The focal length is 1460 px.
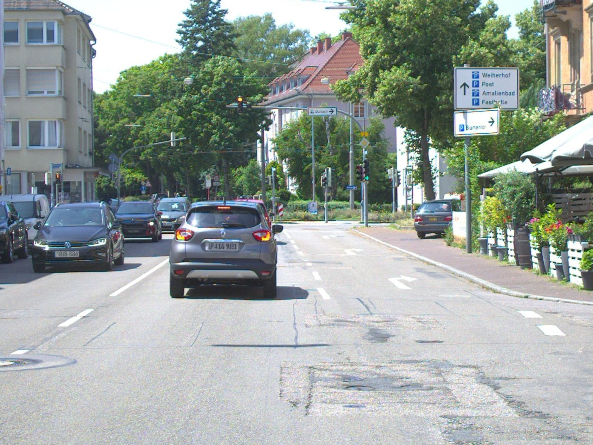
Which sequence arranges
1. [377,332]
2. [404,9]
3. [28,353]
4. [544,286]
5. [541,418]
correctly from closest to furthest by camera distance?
[541,418] < [28,353] < [377,332] < [544,286] < [404,9]

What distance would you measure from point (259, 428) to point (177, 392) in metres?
1.95

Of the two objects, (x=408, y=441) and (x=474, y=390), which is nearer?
(x=408, y=441)

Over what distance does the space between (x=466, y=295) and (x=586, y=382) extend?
1210 cm

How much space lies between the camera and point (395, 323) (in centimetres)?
1874

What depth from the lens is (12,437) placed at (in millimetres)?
9524

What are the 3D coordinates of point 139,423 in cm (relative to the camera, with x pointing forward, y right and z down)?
(1012, -109, 139)

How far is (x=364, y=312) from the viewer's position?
66.4 feet

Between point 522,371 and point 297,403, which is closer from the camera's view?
point 297,403

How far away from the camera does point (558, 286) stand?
26.9 meters

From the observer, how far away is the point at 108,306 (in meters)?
21.6

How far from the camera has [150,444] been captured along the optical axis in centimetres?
924

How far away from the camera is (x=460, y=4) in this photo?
6495 centimetres

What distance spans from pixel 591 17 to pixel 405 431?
1430 inches

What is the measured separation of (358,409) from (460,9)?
56956mm

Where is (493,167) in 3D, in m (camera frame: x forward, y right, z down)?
(40.43, 5.48, -1.52)

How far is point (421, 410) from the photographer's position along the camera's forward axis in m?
11.1

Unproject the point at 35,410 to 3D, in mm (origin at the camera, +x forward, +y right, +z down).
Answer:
(10792, -1932, 1381)

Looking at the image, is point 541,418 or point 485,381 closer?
point 541,418

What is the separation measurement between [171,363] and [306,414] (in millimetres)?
3376

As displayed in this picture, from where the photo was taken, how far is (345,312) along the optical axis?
20.2 m

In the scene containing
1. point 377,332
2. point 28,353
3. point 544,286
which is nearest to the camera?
point 28,353

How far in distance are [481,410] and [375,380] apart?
2.17m
